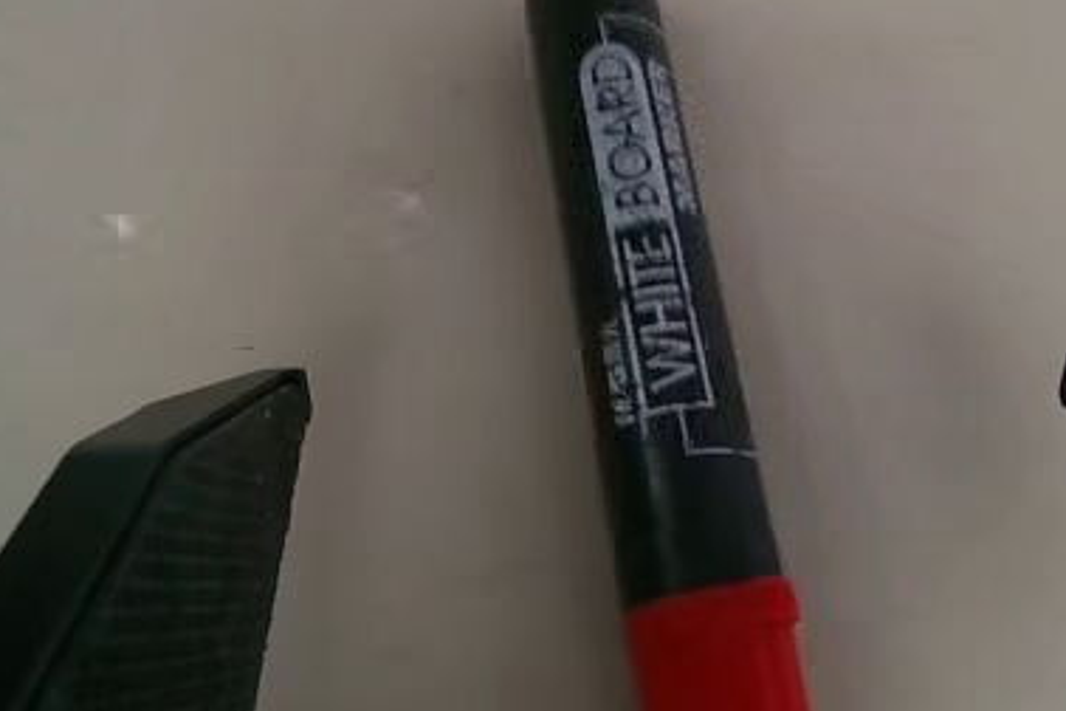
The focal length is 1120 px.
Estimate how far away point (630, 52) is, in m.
0.15
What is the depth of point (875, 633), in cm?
13.1
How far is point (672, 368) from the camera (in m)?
0.13
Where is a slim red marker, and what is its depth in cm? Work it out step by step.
Location: (706, 588)
Edge pixels: (598, 452), (748, 427)
Apparent size = √((748 − 598)² + (452 − 427)²) = 152 px
Physical size ≈ 1.7 cm
Distance from the camera = focal length × physical size ÷ apparent size = 1120 × 1.7 ÷ 152 = 12.5 cm
